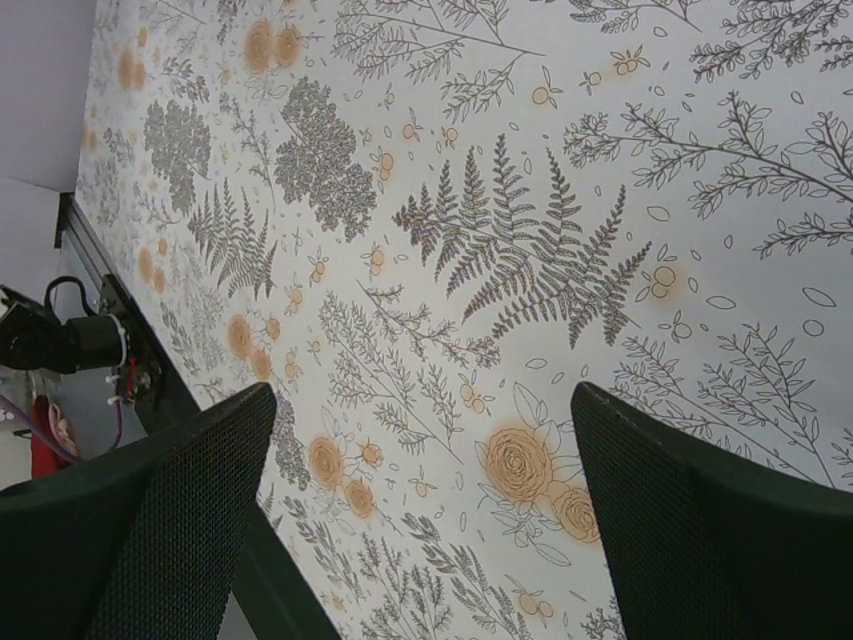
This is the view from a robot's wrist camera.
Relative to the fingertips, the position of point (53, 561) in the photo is lower.
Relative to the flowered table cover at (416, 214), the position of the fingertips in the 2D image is lower.
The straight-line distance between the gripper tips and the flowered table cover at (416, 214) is 18 cm.
